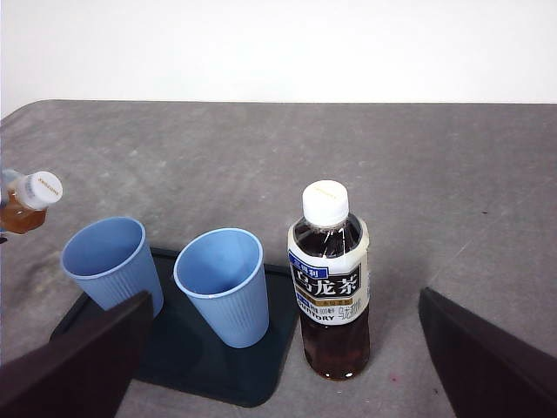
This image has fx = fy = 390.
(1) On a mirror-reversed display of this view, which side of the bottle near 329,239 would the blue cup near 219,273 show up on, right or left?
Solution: Right.
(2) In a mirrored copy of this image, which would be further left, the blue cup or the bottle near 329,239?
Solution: The bottle.
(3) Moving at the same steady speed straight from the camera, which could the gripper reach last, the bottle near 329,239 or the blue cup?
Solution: The blue cup.
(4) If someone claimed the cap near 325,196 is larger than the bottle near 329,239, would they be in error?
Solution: Yes.
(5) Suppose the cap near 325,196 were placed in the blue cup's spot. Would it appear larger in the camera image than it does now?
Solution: No.
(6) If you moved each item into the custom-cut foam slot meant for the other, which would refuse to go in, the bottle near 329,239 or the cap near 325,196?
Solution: The bottle.
